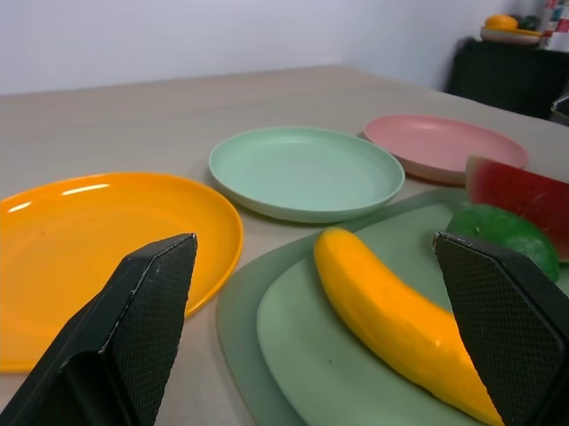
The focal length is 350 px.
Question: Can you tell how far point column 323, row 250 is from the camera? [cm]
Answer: 21.2 cm

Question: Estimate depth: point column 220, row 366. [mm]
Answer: 184 mm

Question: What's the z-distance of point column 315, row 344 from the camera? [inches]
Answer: 7.3 in

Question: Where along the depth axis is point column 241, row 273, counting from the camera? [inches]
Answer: 9.2 in

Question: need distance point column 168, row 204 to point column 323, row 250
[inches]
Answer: 5.8 in

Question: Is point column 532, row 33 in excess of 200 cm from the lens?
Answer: no

